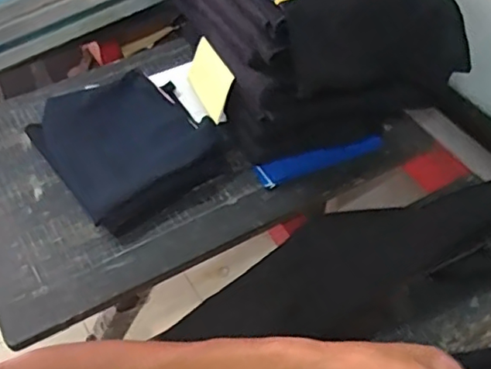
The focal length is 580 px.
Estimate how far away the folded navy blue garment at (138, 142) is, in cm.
78.3
